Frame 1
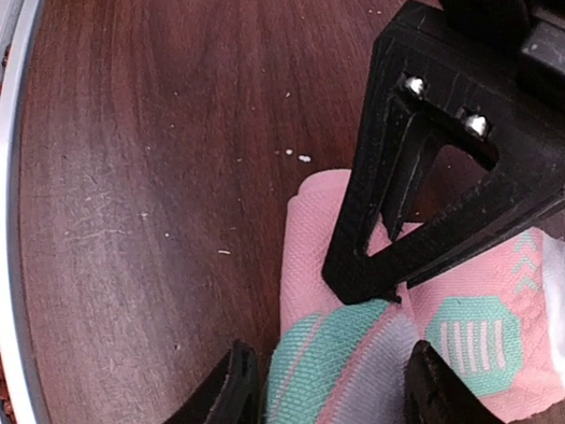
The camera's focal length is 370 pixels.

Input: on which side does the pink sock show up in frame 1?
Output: right
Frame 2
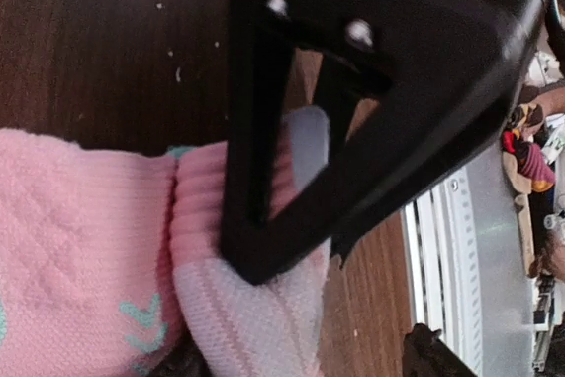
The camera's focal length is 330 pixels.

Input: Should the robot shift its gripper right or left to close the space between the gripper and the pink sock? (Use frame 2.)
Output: left
